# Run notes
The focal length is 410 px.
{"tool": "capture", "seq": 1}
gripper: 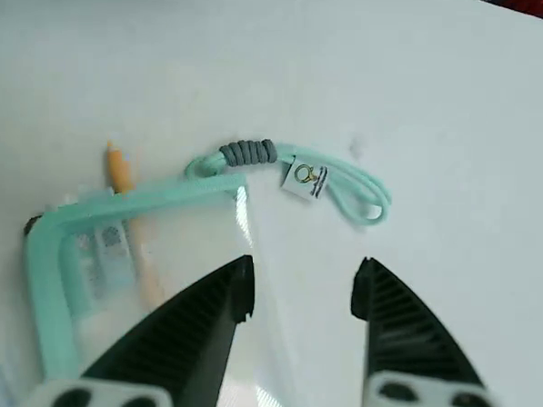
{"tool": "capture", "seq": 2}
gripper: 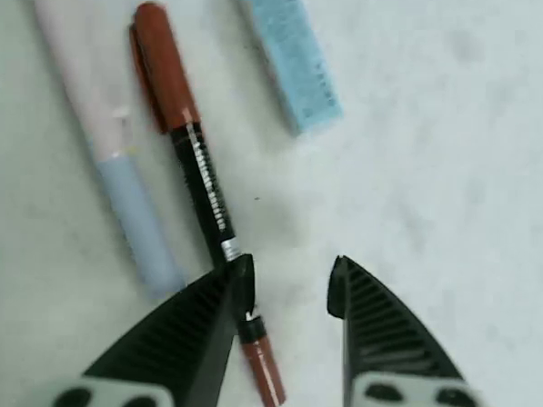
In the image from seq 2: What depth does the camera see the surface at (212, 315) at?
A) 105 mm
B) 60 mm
A) 105 mm
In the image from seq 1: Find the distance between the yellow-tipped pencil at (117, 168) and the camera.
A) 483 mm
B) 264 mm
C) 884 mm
B) 264 mm
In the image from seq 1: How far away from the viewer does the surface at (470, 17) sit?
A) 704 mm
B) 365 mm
B) 365 mm
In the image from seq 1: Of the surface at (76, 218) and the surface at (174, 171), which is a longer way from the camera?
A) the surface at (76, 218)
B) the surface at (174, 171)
B) the surface at (174, 171)
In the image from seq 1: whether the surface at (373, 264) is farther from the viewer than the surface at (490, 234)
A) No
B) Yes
A) No
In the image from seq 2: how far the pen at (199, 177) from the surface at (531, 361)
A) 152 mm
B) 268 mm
A) 152 mm
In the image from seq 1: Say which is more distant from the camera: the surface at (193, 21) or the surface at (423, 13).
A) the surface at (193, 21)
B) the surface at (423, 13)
B) the surface at (423, 13)
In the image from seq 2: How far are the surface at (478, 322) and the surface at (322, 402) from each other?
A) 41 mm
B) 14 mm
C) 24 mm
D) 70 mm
D) 70 mm
